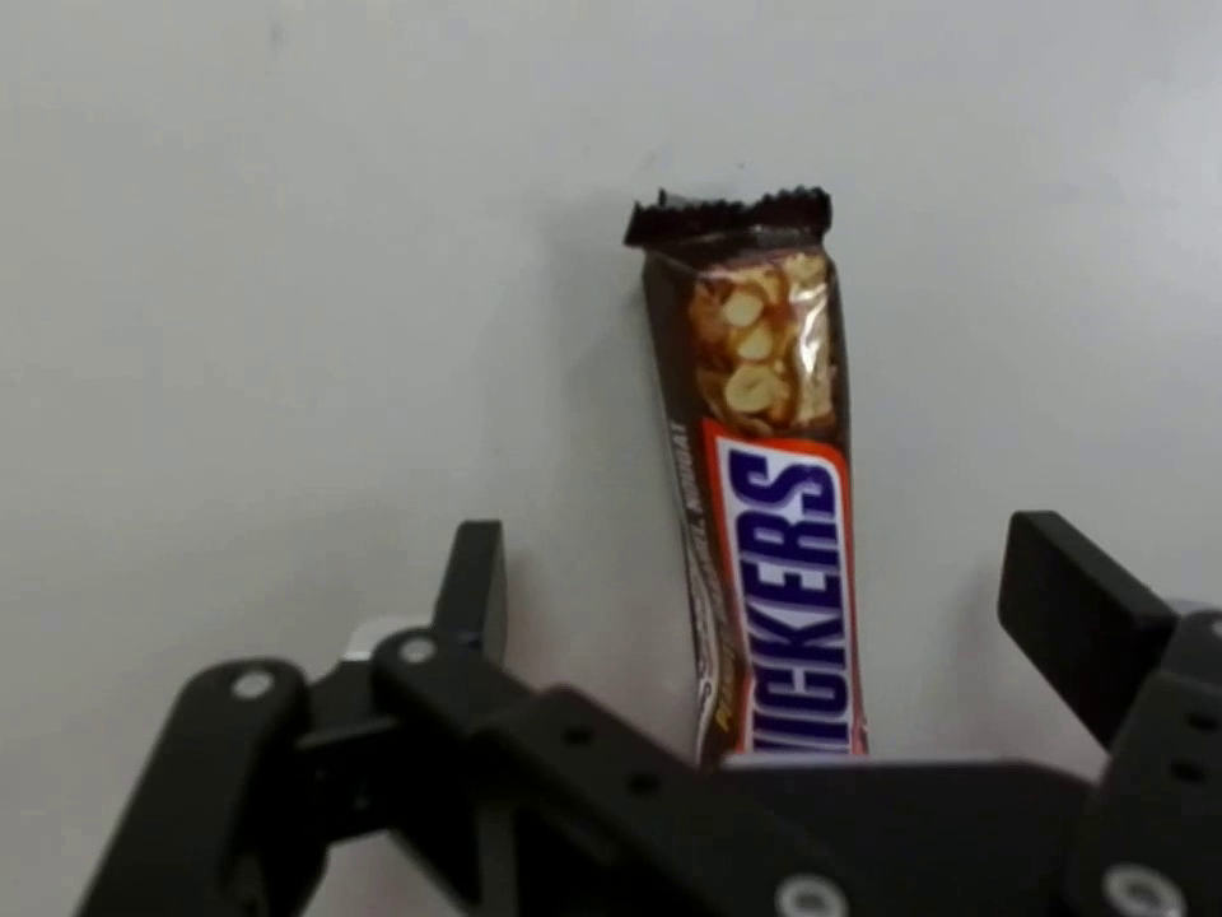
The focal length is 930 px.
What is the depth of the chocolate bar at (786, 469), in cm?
15.5
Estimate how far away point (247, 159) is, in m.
0.152
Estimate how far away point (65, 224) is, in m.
0.153
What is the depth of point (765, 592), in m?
0.155
